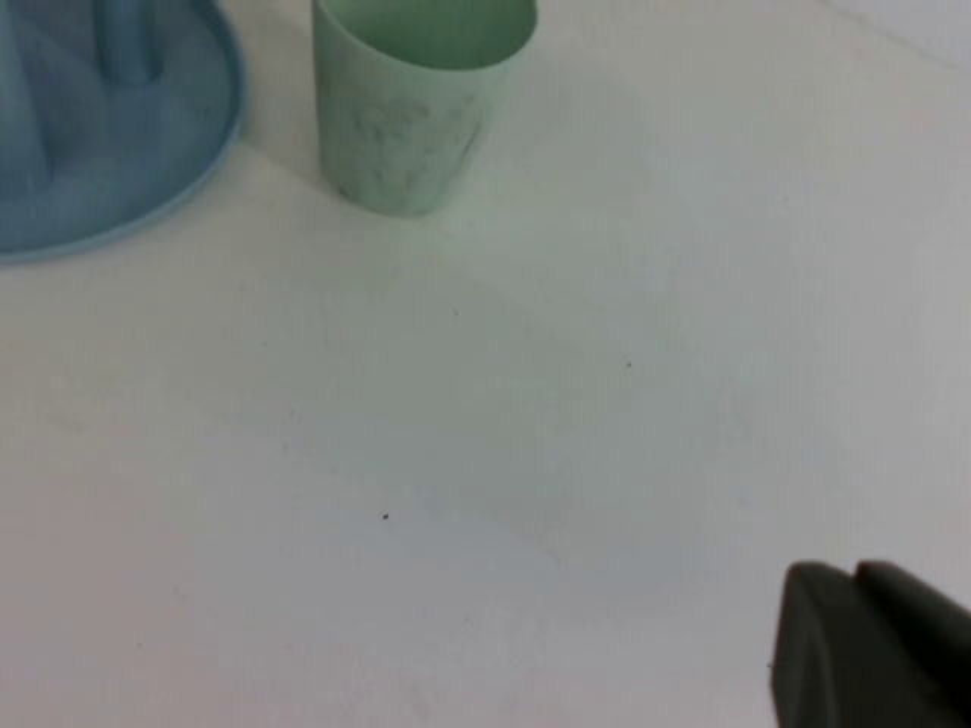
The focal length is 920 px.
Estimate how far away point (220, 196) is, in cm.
35.4
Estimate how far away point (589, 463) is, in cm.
33.4
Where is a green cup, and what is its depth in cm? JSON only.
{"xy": [413, 72], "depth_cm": 29.1}
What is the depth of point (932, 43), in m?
0.520
